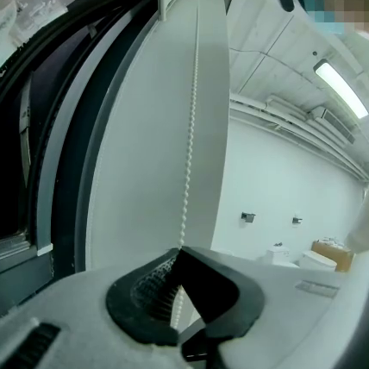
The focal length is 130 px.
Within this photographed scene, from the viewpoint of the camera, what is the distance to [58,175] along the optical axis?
155 millimetres

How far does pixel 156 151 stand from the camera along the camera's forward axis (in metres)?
0.21

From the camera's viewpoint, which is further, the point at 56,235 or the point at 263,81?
the point at 263,81

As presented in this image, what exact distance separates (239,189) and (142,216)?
178.9 centimetres

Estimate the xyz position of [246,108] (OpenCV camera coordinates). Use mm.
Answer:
(838, -1021, 1537)

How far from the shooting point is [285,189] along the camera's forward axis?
1.87 meters

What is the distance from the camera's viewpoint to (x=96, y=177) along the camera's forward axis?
0.20 metres

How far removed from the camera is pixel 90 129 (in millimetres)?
168

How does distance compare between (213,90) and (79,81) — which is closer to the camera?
(79,81)

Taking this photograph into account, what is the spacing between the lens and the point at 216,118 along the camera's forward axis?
9.19 inches

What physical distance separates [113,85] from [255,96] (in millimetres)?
2205

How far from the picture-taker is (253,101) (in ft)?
4.64

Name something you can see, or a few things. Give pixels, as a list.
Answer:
- bead chain (189, 140)

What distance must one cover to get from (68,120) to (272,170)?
233.2 centimetres

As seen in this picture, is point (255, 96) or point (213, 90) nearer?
point (213, 90)

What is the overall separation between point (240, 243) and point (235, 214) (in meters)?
0.43

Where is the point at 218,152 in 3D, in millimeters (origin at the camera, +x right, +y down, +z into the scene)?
(62, -57, 229)

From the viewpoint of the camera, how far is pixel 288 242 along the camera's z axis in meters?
1.77
